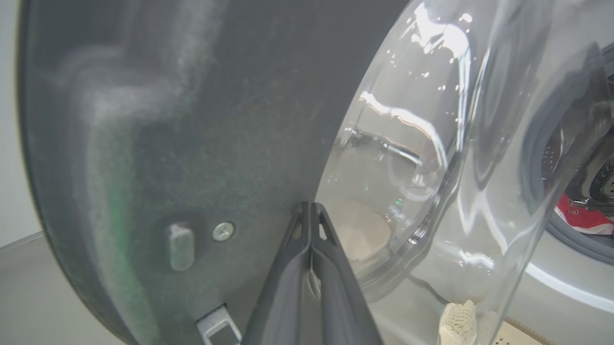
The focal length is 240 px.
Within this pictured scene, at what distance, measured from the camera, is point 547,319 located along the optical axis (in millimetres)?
398

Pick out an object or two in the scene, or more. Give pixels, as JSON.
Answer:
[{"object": "washing machine door", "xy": [168, 119]}]

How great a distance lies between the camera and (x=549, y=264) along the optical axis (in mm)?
392

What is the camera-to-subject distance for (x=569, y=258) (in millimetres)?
373

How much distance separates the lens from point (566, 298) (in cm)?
39.0
